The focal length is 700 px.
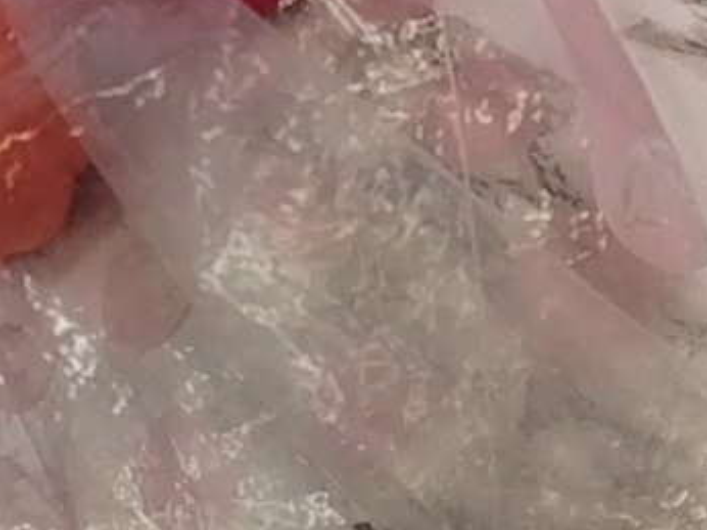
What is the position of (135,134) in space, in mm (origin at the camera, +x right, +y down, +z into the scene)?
(-49, -30, 152)

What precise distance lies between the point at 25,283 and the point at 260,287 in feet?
0.211

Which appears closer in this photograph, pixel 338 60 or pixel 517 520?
pixel 517 520

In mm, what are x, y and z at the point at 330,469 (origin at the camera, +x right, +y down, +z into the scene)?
(-3, 35, 119)

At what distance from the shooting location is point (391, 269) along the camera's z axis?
0.418 ft

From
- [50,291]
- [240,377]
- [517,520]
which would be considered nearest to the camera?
[517,520]

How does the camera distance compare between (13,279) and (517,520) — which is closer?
(517,520)

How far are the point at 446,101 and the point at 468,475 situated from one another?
0.070m

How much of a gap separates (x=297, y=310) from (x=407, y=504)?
41 millimetres

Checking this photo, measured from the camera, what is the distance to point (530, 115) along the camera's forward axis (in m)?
0.127

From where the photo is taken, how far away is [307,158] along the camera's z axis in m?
0.139

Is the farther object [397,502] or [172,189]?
[172,189]

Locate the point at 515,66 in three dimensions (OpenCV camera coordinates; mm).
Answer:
(32, -38, 132)

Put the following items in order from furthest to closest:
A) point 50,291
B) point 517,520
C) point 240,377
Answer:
point 50,291, point 240,377, point 517,520

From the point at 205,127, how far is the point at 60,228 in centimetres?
4.2

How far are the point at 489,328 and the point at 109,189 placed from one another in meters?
0.091

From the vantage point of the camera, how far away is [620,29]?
12.5cm

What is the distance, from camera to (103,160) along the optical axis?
155 millimetres

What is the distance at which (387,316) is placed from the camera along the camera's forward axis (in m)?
0.125

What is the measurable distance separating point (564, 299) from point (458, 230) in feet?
0.076

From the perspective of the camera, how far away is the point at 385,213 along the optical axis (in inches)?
5.15

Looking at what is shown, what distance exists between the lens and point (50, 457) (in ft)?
0.457

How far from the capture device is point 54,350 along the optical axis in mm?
148
